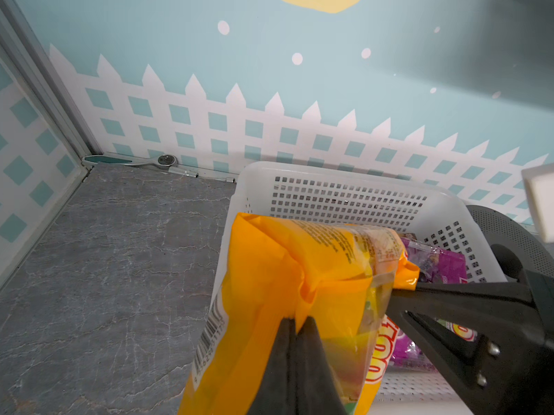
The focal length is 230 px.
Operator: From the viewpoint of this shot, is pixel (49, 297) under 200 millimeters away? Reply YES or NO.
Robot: NO
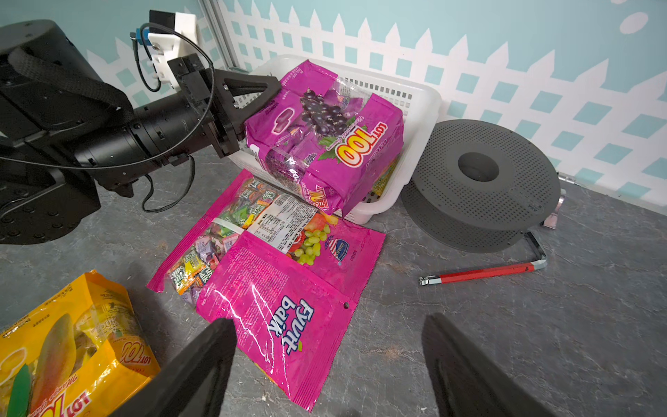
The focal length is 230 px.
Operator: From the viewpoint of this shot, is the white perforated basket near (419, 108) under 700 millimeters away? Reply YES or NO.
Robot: YES
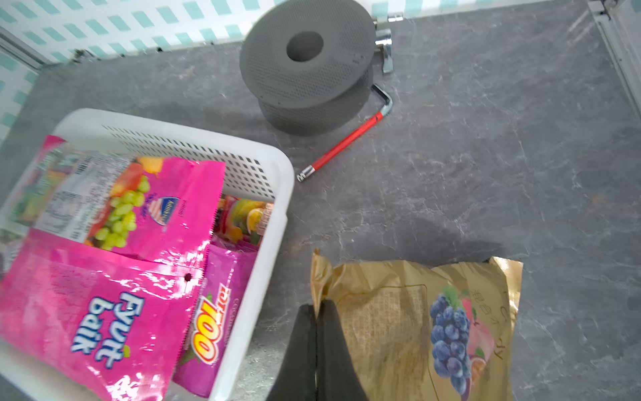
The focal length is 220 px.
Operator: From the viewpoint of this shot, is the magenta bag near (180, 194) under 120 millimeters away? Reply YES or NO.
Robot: NO
